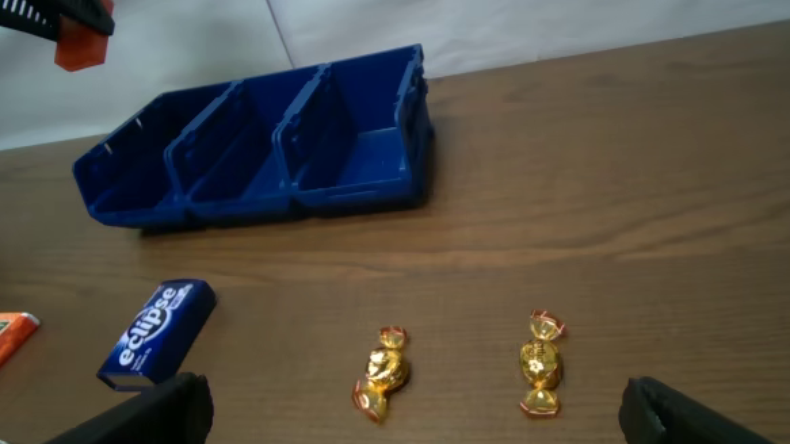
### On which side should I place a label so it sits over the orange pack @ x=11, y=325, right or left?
left

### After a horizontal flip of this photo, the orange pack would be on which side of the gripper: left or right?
right

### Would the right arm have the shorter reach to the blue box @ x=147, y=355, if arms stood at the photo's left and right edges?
no

